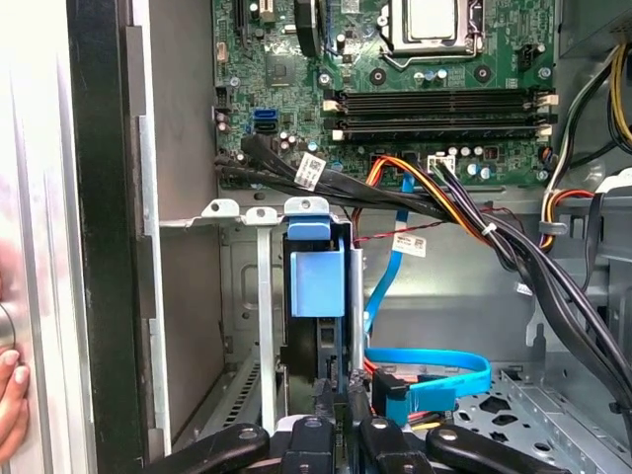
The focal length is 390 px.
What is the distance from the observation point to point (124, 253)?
14.1 centimetres

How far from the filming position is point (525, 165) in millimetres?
283

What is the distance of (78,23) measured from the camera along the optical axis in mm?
135

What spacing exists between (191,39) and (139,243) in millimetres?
168

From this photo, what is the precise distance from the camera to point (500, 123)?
0.899ft

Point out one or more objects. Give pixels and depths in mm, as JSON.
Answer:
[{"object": "grey metal cage", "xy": [247, 295], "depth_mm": 313}]

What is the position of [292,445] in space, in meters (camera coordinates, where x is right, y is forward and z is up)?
(-0.005, 0.097, -0.051)

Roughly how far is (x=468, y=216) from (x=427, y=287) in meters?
0.092

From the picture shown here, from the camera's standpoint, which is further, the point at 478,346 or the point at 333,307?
the point at 478,346

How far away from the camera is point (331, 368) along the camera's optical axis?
164 millimetres

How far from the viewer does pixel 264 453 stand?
9.8 cm

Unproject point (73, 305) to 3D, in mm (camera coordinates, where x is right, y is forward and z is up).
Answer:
(-205, 330, -54)

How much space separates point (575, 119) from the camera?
0.899ft

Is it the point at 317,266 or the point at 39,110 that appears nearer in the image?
the point at 317,266

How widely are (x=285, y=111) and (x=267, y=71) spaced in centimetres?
3.2

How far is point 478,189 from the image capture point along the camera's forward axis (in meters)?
0.293

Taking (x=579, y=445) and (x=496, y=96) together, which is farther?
(x=496, y=96)

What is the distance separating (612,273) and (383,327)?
6.81 inches
